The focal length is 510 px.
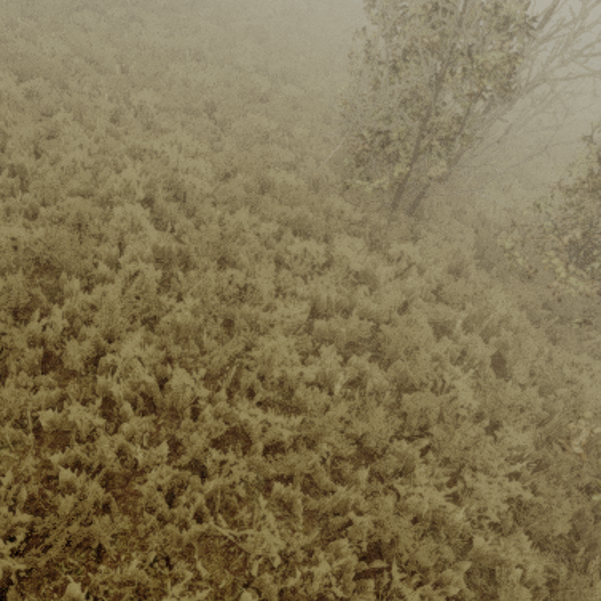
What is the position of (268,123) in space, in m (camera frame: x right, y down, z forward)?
(-0.64, -3.45, 9.56)

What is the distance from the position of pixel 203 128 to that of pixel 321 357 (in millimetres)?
5378

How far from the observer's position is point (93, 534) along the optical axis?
14.4 feet

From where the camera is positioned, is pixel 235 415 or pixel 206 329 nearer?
pixel 235 415

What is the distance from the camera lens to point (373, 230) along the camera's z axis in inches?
350

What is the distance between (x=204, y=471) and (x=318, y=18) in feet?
51.6

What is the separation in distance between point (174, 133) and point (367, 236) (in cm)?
387

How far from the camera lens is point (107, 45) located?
32.9ft

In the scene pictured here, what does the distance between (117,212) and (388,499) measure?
15.8ft

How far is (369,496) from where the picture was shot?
563cm

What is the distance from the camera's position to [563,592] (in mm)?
5386

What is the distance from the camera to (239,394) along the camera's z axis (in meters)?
5.94

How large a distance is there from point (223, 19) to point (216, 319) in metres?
10.9

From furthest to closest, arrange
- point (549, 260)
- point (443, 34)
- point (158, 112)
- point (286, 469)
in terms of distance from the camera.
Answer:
point (158, 112), point (549, 260), point (443, 34), point (286, 469)

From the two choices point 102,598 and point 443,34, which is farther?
point 443,34

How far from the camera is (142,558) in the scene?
4513 mm

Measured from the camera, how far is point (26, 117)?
783 cm

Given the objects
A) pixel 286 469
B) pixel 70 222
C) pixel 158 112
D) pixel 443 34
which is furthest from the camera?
pixel 158 112

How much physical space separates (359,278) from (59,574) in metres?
5.38

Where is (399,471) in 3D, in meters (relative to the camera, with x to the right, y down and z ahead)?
(0.96, 1.70, 5.61)

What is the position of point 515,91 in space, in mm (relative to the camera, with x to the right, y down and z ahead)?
(3067, -3061, 7574)

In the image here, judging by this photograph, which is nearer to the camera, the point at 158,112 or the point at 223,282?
the point at 223,282

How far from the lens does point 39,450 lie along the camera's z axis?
15.7 ft
